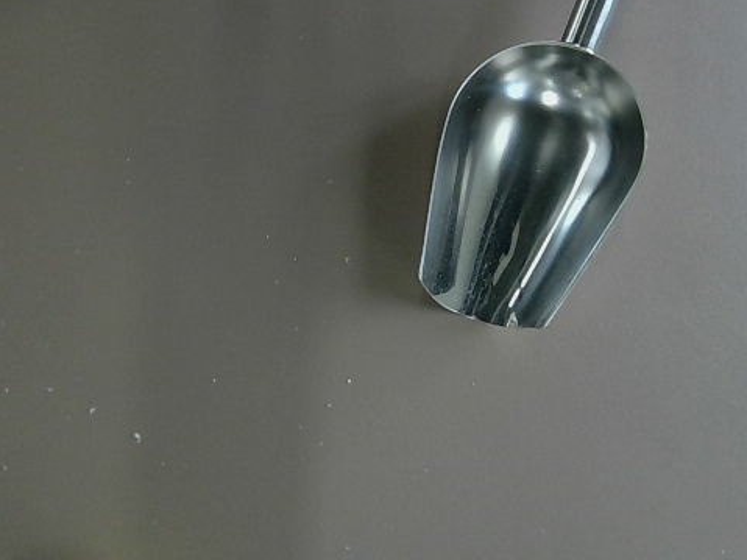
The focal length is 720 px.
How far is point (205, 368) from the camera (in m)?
0.378
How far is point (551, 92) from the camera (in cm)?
36.6
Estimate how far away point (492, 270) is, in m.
0.370
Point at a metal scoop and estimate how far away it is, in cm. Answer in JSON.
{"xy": [534, 202], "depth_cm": 36.9}
